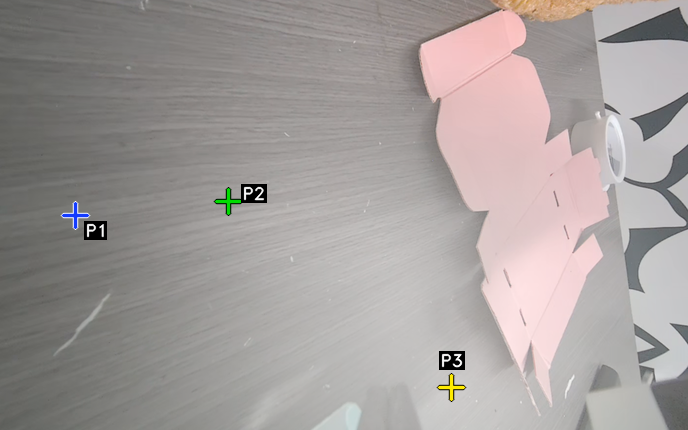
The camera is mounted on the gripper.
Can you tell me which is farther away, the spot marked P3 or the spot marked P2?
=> the spot marked P3
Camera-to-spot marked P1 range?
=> 13.6 cm
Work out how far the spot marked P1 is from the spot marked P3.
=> 24.3 cm
